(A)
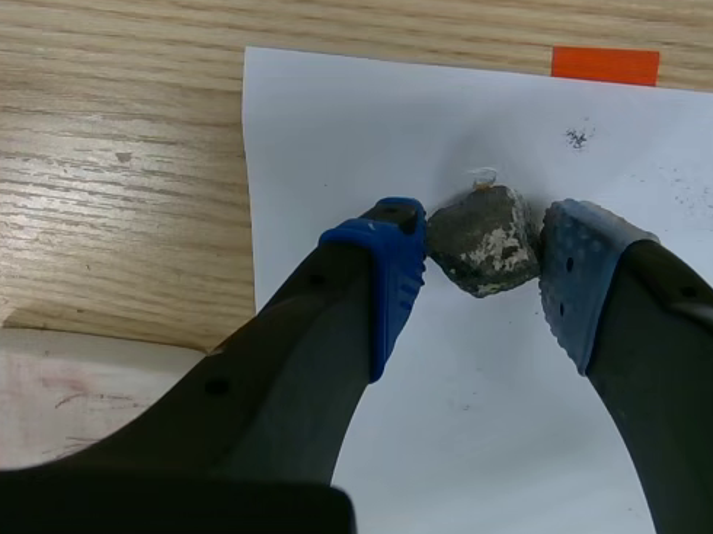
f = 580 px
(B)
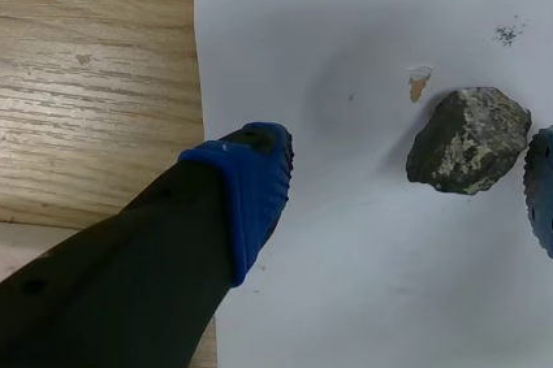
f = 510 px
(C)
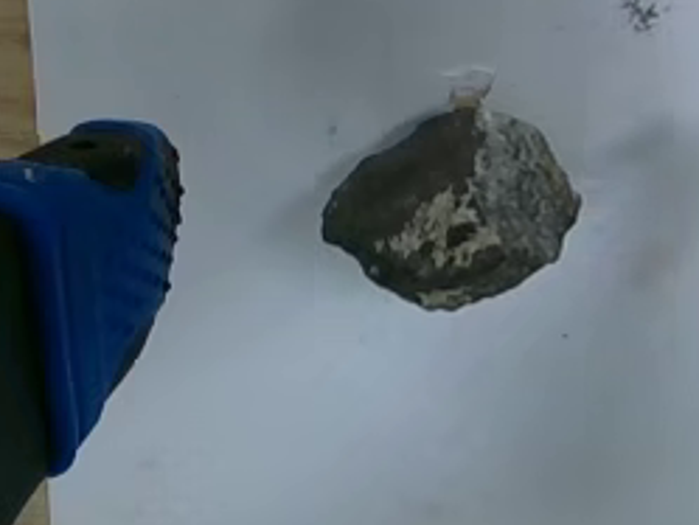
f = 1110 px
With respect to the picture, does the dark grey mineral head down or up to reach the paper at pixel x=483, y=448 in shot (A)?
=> down
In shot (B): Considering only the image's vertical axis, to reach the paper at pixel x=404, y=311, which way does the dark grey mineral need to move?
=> down
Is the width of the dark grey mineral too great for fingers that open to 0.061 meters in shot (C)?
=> no
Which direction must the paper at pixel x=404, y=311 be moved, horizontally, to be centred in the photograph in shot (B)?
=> left
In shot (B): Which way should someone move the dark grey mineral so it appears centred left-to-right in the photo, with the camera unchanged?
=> left
